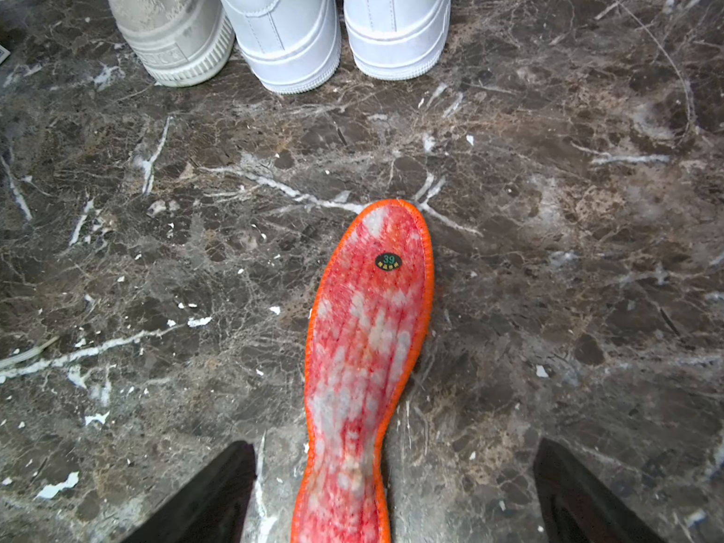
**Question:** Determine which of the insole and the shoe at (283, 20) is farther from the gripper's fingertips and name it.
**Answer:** The shoe

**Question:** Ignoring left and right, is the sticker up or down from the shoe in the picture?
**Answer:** Down

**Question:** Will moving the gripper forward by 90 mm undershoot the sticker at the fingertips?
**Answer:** Yes

